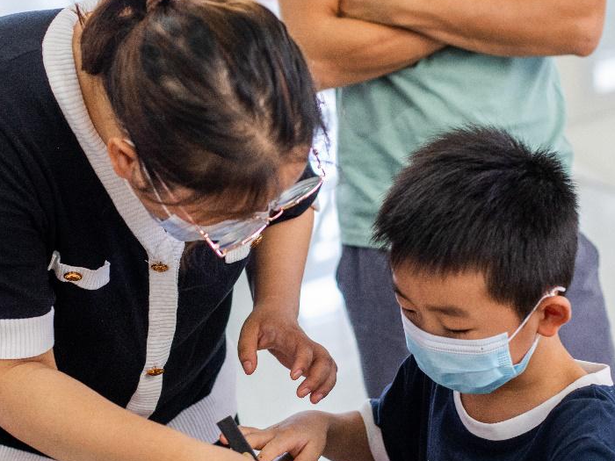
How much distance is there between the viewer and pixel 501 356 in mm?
1210

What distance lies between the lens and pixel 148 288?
3.95 feet

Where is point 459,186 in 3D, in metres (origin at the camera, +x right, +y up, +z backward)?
(0.18, 0.05, -1.23)

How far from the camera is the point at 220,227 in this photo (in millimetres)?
1062

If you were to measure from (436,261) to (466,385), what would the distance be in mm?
157

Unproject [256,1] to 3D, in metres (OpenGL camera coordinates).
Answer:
(-0.05, 0.22, -1.02)

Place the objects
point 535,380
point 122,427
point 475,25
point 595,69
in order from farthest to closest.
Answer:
point 595,69
point 475,25
point 535,380
point 122,427

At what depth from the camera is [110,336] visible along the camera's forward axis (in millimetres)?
1215

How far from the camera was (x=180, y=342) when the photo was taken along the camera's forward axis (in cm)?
128

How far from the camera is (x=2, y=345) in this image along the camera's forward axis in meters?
1.07

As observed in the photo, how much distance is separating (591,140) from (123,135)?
3.92m

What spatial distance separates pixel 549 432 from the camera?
1.18m

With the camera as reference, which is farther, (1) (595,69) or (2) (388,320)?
(1) (595,69)

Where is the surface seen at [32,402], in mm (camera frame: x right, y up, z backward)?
(-286, -179, -1071)

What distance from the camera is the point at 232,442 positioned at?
45.8 inches

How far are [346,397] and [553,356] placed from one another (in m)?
1.62

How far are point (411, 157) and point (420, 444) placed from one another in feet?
1.28

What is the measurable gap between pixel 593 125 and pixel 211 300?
376 centimetres

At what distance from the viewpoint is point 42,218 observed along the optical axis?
3.64ft

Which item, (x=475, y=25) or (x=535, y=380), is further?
(x=475, y=25)

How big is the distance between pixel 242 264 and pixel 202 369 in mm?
174

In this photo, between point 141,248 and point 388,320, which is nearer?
point 141,248

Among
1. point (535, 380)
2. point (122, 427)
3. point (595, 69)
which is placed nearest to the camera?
point (122, 427)
